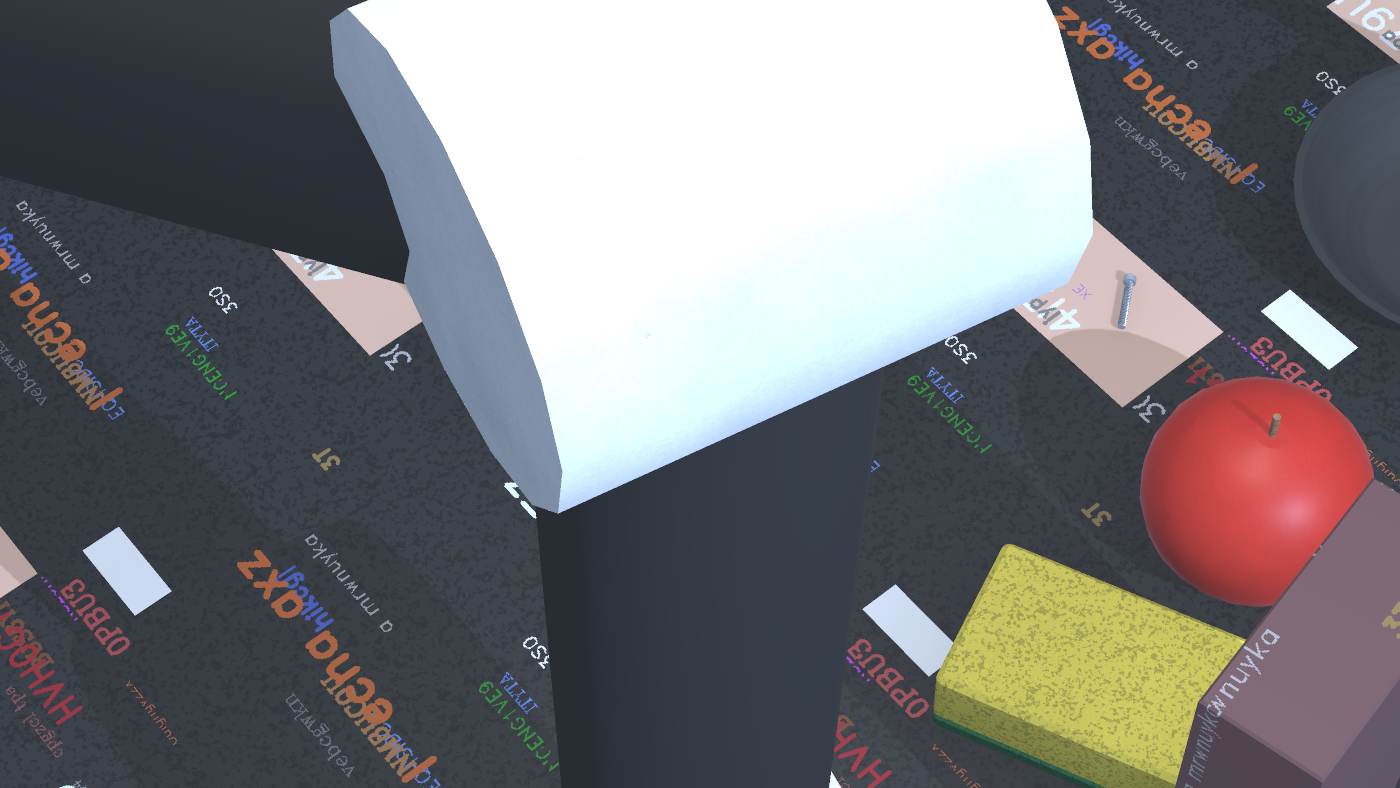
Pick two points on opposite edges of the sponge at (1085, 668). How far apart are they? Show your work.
True size: about 6.3 cm
Opposite edges: (1042, 770), (1120, 589)
Apparent size = sqrt((1120 - 1042)^2 + (770 - 589)^2) = 197 px
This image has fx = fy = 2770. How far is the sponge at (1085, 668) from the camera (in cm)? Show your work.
Distance = focal length * true size / apparent size = 2770 * 6.3 / 197 = 88.6 cm
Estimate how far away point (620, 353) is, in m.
0.381
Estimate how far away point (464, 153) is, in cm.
37.2
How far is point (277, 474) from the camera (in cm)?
96.5
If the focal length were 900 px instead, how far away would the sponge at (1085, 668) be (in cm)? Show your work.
Distance = focal length * true size / apparent size = 900 * 6.3 / 197 = 28.8 cm
